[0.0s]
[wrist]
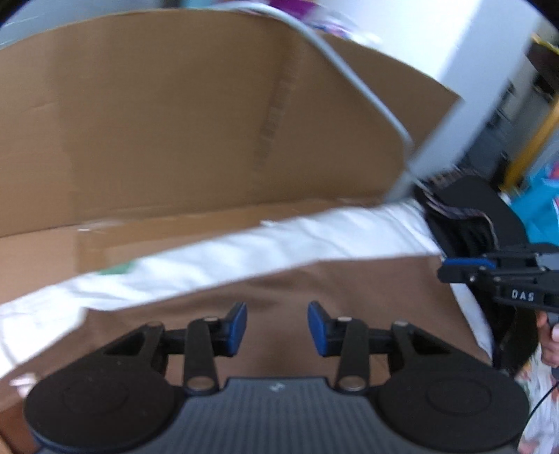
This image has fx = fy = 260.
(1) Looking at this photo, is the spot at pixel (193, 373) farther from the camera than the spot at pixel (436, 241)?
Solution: No.
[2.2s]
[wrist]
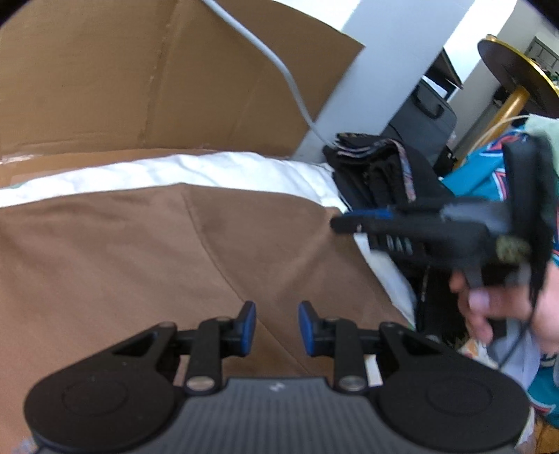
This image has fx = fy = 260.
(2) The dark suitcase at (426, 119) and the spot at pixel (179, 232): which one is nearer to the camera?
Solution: spot at pixel (179, 232)
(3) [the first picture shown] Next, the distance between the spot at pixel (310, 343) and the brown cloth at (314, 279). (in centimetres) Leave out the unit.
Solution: 6.6
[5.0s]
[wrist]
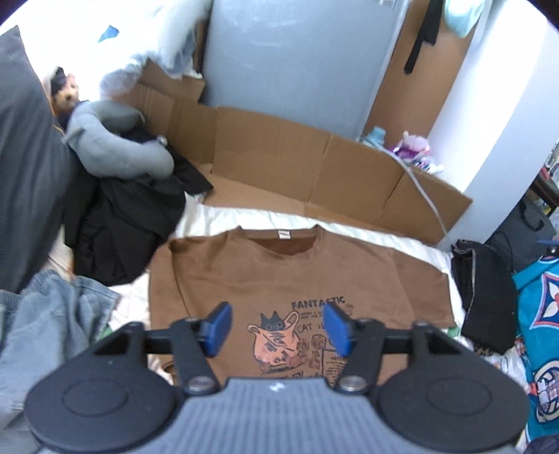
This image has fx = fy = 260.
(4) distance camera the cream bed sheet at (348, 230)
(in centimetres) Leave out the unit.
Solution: 65.2
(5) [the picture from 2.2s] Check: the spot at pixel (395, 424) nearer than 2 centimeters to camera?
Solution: No.
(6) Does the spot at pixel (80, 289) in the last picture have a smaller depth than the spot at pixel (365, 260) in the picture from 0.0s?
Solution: No.
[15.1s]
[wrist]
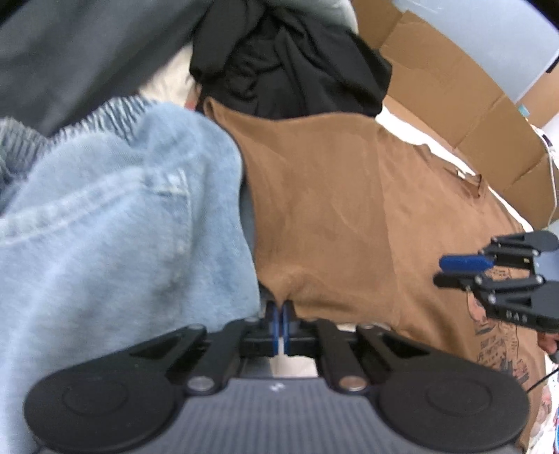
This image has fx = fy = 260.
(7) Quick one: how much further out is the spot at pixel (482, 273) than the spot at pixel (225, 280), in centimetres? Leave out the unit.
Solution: 4.8
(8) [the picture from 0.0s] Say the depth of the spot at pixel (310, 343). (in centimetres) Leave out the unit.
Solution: 21.3
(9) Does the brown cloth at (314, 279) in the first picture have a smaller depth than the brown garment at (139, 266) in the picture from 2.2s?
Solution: No.
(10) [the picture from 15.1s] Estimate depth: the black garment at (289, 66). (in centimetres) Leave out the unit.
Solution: 22.3
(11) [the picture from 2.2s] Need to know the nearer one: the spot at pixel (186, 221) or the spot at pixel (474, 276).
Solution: spot at pixel (474, 276)
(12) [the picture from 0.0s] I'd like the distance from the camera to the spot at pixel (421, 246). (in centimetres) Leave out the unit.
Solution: 33.0
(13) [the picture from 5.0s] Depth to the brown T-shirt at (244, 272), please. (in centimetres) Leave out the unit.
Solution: 50.4
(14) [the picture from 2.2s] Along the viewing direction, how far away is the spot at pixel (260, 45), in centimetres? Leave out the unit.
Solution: 19.2
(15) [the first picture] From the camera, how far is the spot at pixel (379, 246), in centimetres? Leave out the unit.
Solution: 30.2
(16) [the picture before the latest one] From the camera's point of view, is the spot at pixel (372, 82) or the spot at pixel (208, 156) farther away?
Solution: spot at pixel (208, 156)
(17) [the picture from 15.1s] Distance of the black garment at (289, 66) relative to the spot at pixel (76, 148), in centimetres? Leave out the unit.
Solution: 21.8
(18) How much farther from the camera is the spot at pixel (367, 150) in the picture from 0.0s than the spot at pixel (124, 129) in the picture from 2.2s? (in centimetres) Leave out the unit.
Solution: 5.2
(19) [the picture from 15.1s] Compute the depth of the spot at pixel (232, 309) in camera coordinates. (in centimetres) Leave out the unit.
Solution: 11.9
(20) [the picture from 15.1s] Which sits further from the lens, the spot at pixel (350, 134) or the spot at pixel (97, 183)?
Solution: spot at pixel (350, 134)
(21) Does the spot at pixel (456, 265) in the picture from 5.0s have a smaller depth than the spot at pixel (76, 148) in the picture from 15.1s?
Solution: No.
